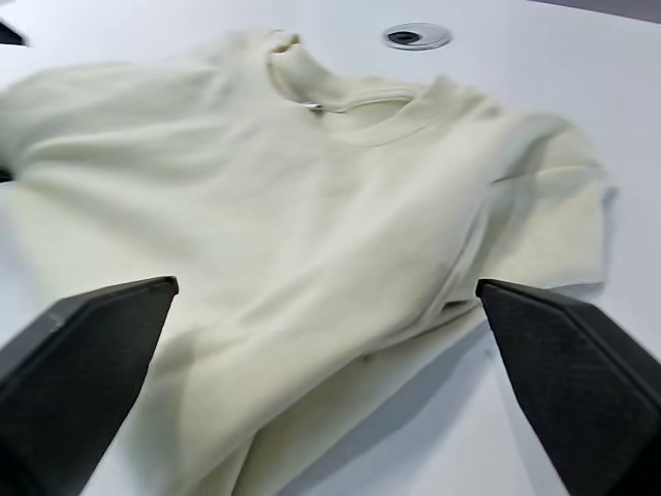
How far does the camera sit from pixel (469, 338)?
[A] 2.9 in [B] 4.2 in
[B] 4.2 in
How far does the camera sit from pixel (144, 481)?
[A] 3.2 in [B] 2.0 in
[A] 3.2 in
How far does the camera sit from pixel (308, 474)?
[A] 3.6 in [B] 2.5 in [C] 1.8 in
[A] 3.6 in
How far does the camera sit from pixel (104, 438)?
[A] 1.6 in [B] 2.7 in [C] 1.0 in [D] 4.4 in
[B] 2.7 in
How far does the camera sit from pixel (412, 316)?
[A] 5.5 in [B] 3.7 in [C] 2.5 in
[B] 3.7 in
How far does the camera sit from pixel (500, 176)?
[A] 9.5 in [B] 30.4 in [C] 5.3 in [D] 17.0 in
[C] 5.3 in
